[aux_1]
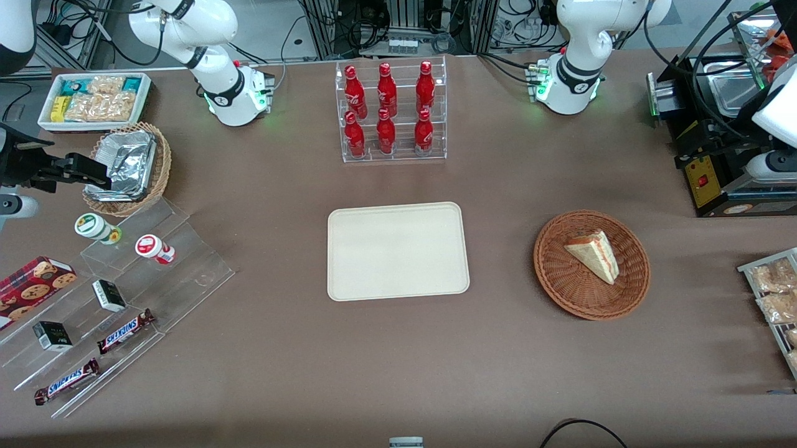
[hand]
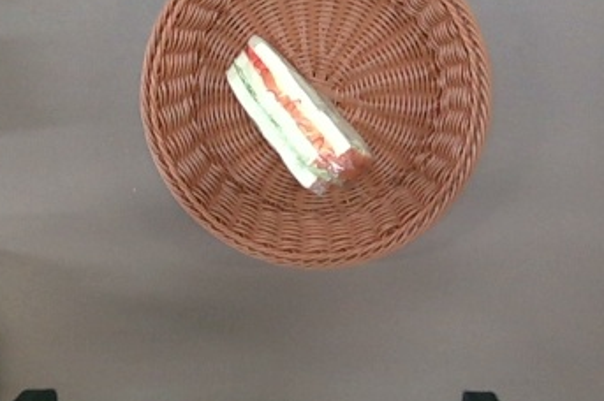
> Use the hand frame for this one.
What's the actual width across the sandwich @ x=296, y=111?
0.056m.
